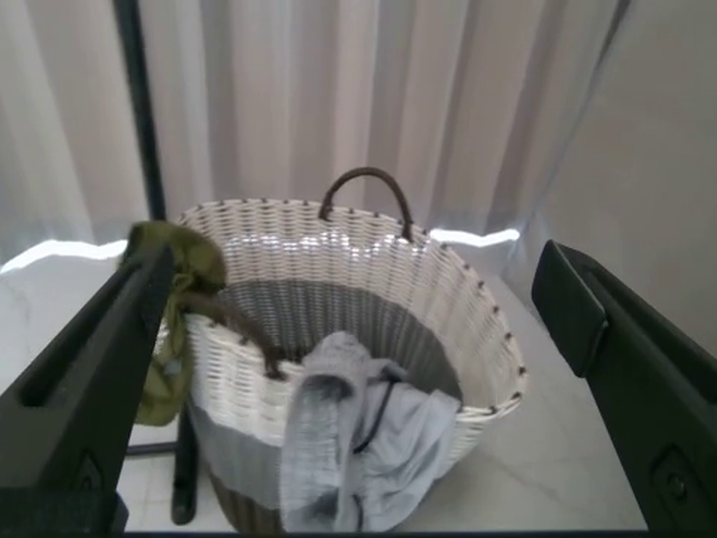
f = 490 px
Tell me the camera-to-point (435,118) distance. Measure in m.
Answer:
1.34 m
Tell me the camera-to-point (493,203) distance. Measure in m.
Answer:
1.56 m
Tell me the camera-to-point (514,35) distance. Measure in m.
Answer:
1.28 m
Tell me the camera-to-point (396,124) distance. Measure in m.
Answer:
1.34 m
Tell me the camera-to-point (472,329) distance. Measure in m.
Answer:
0.64 m
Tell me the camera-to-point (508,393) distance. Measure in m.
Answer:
0.52 m
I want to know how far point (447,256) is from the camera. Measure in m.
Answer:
0.66 m
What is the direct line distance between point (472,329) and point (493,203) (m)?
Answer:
1.00 m
